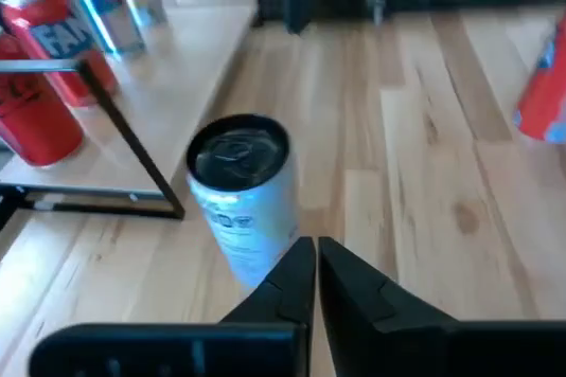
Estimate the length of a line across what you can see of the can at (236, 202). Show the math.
Physical span ≈ 5.0 cm
Endpoints: (203, 210), (295, 190)
Apparent span = √((295 − 203)² + (210 − 190)²) = 94 px
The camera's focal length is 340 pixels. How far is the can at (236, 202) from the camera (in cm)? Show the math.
Distance = focal length × physical span / apparent span = 340 × 5.0 / 94 = 18.1 cm
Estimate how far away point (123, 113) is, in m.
0.398
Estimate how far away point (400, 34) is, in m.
0.526
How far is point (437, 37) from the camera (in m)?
0.507
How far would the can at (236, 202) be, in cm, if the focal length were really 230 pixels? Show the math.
Distance = focal length × physical span / apparent span = 230 × 5.0 / 94 = 12.2 cm
